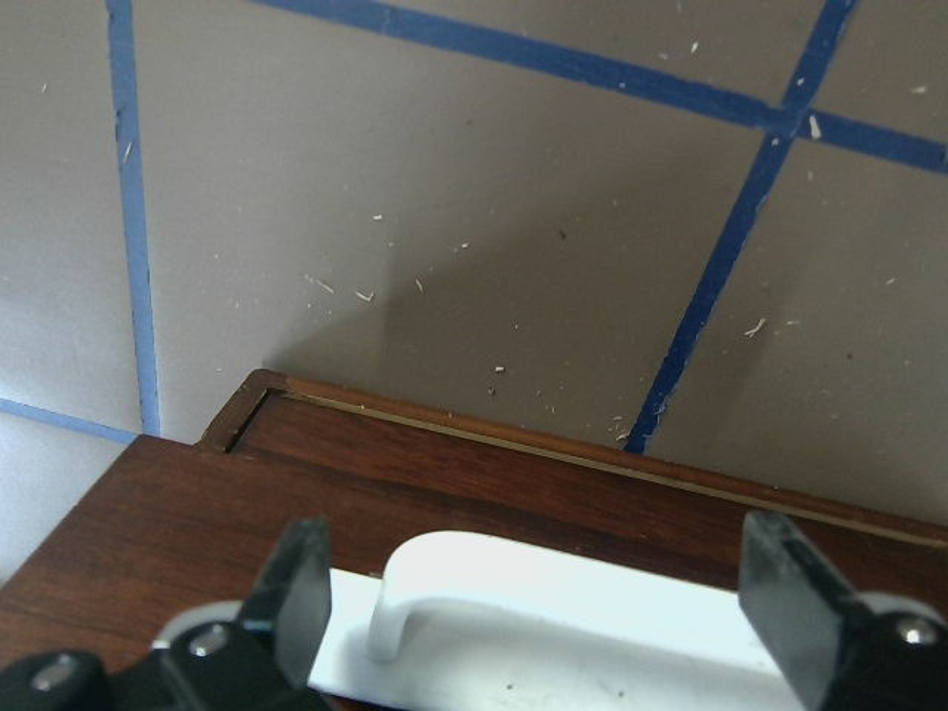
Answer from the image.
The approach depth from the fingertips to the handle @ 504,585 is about 0.5 centimeters.
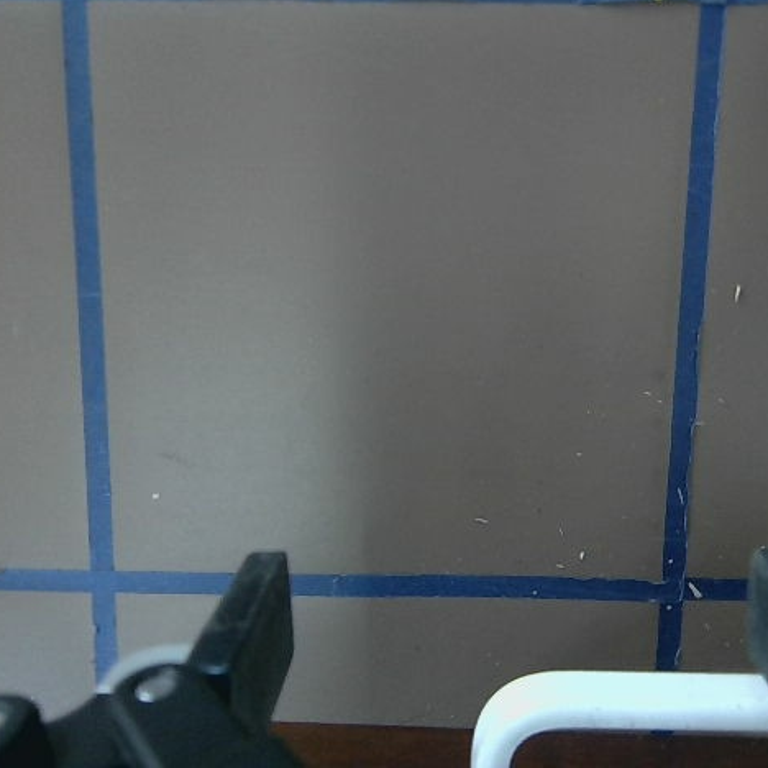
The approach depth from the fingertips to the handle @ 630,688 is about 0.7 centimeters.
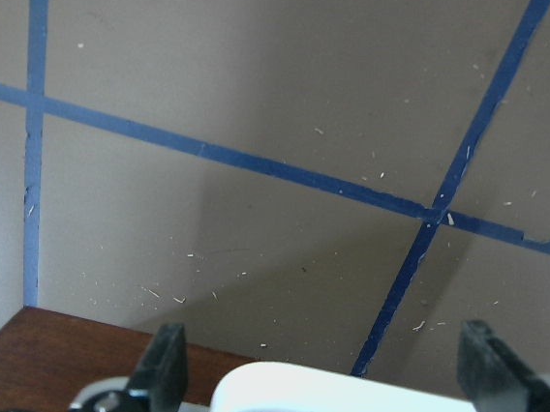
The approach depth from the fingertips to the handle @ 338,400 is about 2.0 centimeters.
